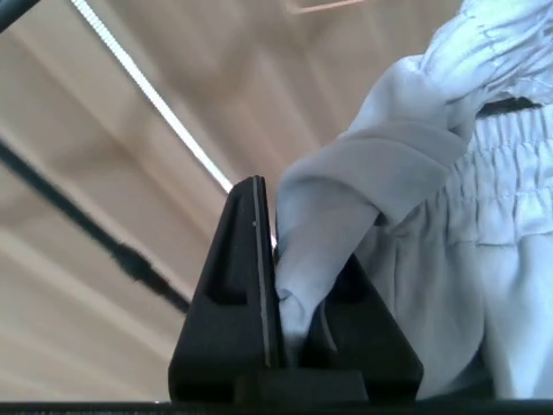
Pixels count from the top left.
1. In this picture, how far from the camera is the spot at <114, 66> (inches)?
19.5 in
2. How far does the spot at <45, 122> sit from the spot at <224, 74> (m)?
0.271 m
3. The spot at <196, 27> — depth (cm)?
50.8 cm
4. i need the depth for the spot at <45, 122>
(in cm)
52.0 cm
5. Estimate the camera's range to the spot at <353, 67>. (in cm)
63.0 cm
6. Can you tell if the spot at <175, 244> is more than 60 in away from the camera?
nope
